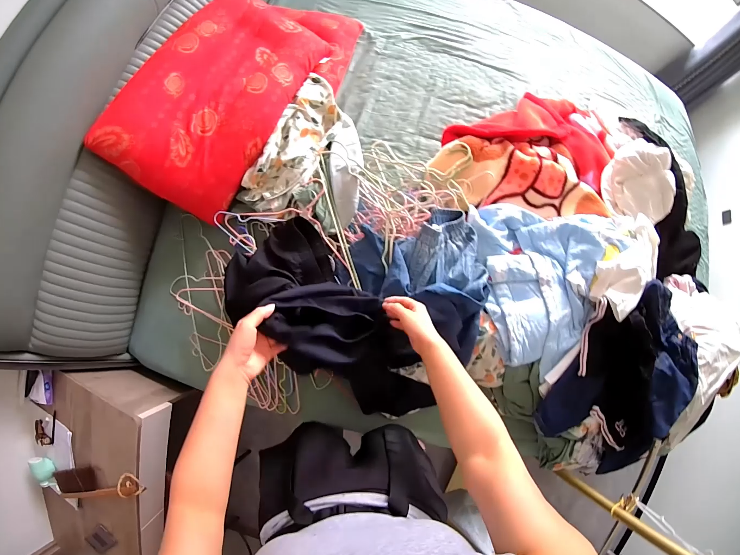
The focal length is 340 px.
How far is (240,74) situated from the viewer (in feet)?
2.217

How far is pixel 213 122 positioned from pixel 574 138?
101.6 centimetres

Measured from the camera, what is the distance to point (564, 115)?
2.804 ft

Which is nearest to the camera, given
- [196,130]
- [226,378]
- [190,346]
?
[226,378]

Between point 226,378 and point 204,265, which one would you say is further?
point 204,265

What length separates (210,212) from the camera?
0.765m

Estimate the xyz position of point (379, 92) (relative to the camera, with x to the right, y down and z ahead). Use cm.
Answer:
(3.5, -57.1, 92.4)

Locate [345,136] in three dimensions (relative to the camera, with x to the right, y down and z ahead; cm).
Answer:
(-6.3, -38.0, 84.6)

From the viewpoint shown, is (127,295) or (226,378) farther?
(127,295)

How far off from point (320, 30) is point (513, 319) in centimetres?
98.3

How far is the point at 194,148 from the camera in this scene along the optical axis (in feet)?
2.161

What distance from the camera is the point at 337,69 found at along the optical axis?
849 mm

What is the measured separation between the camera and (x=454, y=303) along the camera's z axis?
73.2cm

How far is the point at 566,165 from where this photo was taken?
0.772m

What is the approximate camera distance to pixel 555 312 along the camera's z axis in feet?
2.262

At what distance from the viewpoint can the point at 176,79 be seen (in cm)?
57.1

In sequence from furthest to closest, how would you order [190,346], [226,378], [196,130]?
1. [190,346]
2. [196,130]
3. [226,378]

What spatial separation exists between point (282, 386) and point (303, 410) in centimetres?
11.8

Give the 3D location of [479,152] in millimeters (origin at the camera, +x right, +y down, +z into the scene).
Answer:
(285, -319, 791)

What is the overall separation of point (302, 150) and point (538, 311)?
69.2cm

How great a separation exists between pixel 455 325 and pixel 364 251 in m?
0.266

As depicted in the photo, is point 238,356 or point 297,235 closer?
point 238,356

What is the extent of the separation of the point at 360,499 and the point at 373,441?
246mm
